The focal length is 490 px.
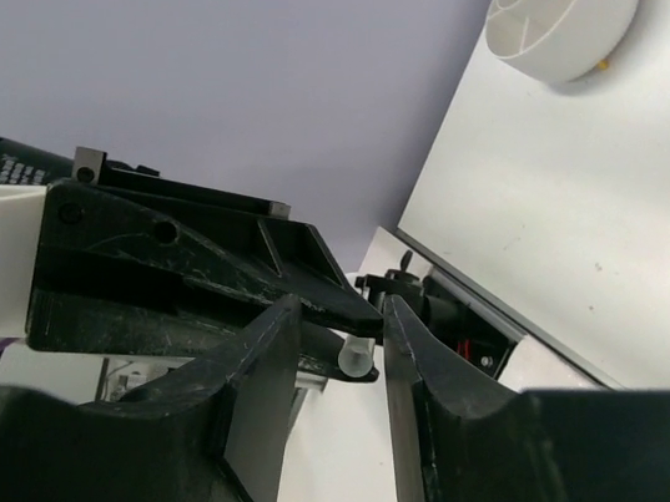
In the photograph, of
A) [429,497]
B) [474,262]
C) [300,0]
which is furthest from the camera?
[300,0]

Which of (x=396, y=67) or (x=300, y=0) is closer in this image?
(x=300, y=0)

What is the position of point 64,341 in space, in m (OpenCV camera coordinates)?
(-0.095, 0.032, 0.175)

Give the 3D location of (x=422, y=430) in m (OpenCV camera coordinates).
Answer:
(0.012, 0.025, 0.069)

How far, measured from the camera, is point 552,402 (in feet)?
0.108

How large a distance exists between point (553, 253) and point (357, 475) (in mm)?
443

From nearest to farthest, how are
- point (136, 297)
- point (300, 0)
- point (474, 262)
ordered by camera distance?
point (136, 297)
point (474, 262)
point (300, 0)

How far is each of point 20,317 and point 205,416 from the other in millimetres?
142

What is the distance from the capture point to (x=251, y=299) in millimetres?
162

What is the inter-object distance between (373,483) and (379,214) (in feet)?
1.398

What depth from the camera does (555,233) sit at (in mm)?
516

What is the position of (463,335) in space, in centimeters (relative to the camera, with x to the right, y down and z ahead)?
(15.5, 10.2, 58.4)

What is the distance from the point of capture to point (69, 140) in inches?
26.60

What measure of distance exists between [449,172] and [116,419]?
0.721 metres

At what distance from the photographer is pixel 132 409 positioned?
0.065 metres

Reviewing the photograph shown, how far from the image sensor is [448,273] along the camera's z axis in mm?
666

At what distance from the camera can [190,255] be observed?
0.168 metres

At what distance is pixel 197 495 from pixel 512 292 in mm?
534

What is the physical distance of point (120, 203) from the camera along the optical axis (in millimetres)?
171

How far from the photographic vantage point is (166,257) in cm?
16.9

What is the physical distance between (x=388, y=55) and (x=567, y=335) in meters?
0.515

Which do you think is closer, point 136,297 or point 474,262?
point 136,297

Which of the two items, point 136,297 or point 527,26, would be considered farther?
point 527,26
